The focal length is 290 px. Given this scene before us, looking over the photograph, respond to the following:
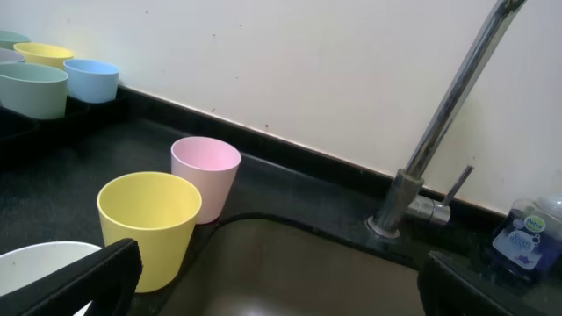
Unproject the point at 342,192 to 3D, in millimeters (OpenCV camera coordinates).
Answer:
(111, 57, 512)

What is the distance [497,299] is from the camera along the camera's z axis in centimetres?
6.6

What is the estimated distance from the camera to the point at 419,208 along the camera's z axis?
415 millimetres

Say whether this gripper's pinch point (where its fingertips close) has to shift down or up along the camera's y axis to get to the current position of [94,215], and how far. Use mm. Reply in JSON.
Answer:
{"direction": "down", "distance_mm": 25}

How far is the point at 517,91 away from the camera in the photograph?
1.460 feet

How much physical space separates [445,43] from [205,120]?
409 millimetres

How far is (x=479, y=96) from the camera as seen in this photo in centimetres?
45.7

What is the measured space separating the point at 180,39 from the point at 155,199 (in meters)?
0.333

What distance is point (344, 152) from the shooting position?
52.3 cm

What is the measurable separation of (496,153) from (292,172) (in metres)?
0.350

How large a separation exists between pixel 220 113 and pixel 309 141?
0.172 m

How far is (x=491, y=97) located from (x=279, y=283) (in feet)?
1.449

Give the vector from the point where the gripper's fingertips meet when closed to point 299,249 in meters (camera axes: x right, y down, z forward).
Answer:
(0.029, 0.093, 0.314)

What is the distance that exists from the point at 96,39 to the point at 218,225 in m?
0.427

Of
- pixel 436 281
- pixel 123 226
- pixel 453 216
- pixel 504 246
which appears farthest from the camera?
pixel 453 216

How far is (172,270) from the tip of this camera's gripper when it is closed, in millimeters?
194

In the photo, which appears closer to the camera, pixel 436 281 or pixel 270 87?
pixel 436 281

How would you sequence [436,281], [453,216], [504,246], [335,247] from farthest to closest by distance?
1. [453,216]
2. [504,246]
3. [335,247]
4. [436,281]

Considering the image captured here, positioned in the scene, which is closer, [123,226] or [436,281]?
[436,281]

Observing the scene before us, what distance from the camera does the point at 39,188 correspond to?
0.325 metres

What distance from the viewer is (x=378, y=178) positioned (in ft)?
1.685

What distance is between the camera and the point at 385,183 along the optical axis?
0.515 metres

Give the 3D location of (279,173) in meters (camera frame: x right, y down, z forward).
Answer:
(0.000, 0.022, 0.510)

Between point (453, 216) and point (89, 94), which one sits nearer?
point (89, 94)

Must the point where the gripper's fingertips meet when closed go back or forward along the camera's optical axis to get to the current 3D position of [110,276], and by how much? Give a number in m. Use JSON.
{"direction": "back", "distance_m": 0.018}

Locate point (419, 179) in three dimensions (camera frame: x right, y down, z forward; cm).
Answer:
(19.8, 2.6, 40.6)

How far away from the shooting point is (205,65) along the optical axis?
0.503 meters
